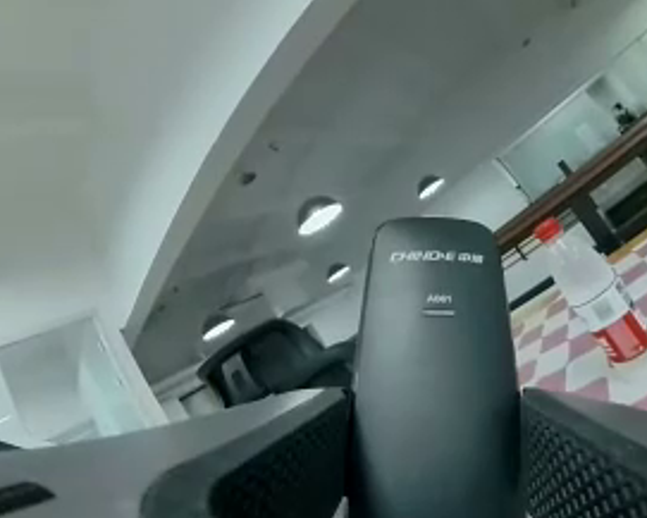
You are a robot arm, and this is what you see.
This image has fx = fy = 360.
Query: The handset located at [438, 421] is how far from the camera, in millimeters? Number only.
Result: 104
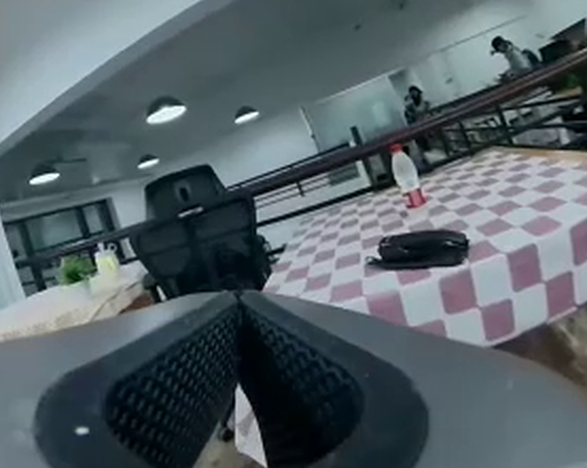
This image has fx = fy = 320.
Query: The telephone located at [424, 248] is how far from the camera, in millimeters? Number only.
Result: 668
